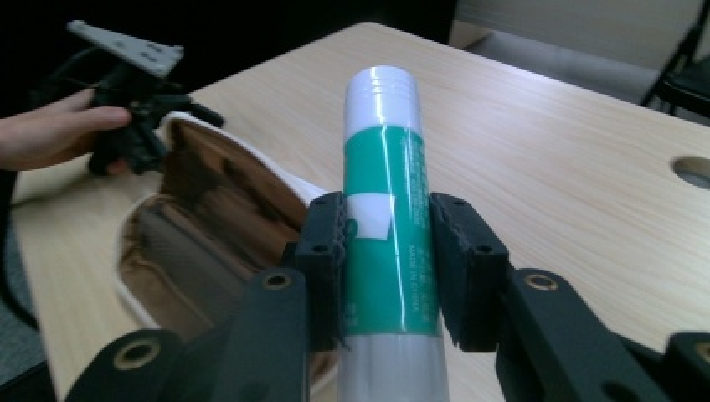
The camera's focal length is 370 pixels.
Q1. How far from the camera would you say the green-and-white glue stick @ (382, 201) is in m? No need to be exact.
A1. Around 0.10 meters.

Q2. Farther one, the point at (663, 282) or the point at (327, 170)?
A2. The point at (327, 170).

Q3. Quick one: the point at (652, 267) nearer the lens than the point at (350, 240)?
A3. No.

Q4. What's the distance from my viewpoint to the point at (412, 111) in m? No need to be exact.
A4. Around 0.13 meters.

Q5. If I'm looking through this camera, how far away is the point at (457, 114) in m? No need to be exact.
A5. Around 0.44 meters.

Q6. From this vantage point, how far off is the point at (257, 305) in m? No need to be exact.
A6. Around 0.06 meters.

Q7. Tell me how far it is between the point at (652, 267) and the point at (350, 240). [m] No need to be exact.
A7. Around 0.30 meters.

